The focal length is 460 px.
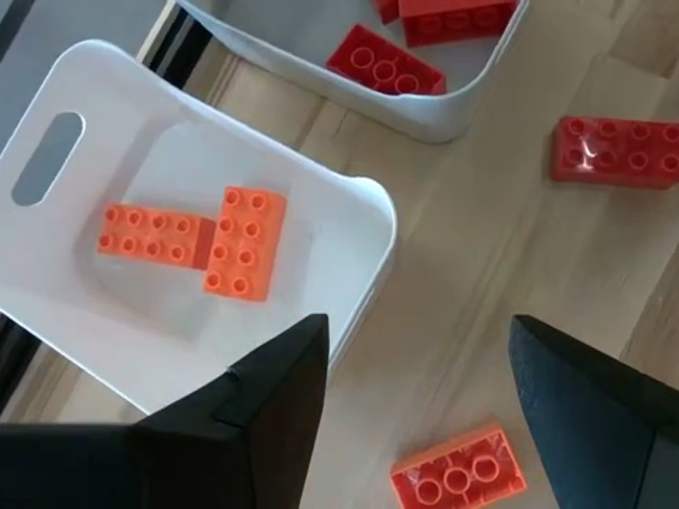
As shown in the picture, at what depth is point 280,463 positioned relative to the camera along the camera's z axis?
0.072m

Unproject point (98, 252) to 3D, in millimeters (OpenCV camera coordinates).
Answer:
(-152, -1, 305)

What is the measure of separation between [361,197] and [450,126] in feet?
0.212

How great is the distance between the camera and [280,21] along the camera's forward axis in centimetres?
29.9

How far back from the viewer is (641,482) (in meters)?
0.059

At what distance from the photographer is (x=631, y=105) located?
0.803ft

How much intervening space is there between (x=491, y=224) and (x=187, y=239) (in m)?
0.176

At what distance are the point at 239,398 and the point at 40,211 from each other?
0.832ft

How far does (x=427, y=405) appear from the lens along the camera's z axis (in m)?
0.255

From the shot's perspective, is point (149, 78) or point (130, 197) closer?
point (149, 78)

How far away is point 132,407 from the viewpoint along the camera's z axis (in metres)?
0.298

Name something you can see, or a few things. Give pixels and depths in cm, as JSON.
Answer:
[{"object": "red block", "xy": [620, 149], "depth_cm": 22.7}, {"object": "orange-red block", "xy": [456, 467], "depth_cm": 22.8}]

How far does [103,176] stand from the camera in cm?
29.4

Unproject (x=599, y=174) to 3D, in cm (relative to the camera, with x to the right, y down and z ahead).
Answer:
(13.8, -4.3, 23.1)

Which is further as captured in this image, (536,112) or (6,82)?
(6,82)

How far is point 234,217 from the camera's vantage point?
26.8cm

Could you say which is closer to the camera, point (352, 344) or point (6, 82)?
point (352, 344)

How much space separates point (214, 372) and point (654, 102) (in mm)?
301
